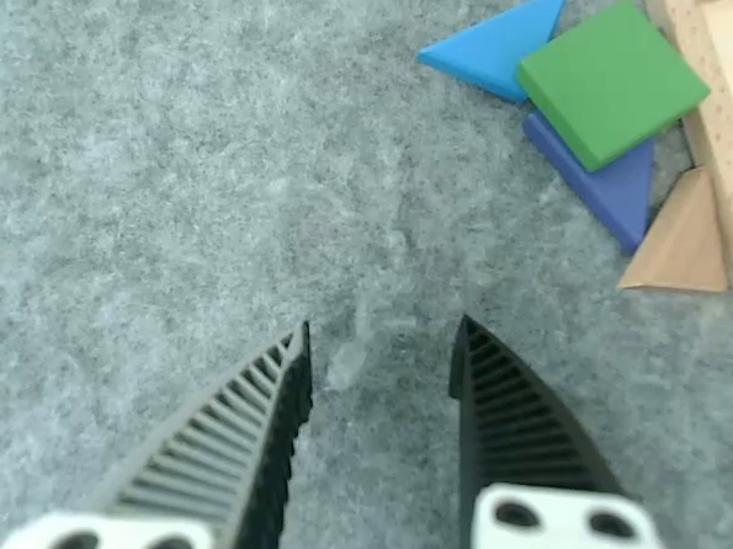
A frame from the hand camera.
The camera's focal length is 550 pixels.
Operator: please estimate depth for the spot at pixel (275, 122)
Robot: 162 millimetres
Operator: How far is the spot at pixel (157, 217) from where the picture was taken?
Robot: 159 millimetres
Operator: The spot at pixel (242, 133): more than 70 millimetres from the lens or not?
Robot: yes
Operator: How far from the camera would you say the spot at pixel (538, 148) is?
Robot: 153 millimetres
